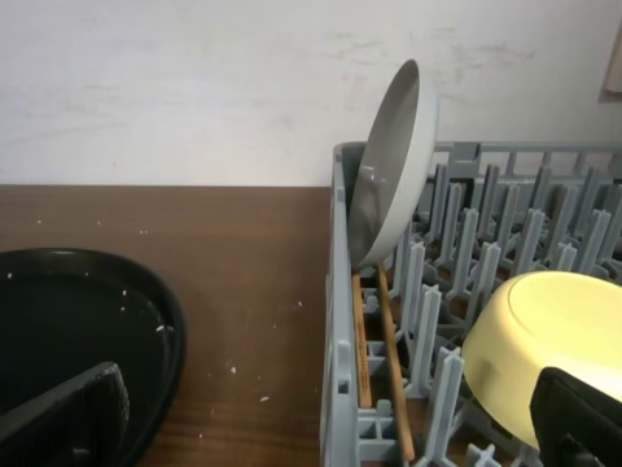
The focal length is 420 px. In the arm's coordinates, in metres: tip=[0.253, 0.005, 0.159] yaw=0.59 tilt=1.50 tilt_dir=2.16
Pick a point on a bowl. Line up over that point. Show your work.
Bowl: at (586, 344)
Where the gripper would land: below the picture
Error right in the picture ≈ 0.127 m
Error up in the picture ≈ 0.088 m
Picture right, in the arm's axes = (cos(yaw), sin(yaw)) = (cos(0.59), sin(0.59)) = (0.831, 0.556)
Picture up, in the arm's axes = (-sin(yaw), cos(yaw)) = (-0.556, 0.831)
Move = error right * picture right + error up * picture up = 0.127 * (0.831, 0.556) + 0.088 * (-0.556, 0.831) = (0.057, 0.144) m
New position = tip + move = (0.253, 0.005) + (0.057, 0.144) = (0.310, 0.149) m
Length of the move = sqrt(0.057^2 + 0.144^2) = 0.155 m
Lined up before moving (within 0.02 m)? 0.155 >= 0.02, so no
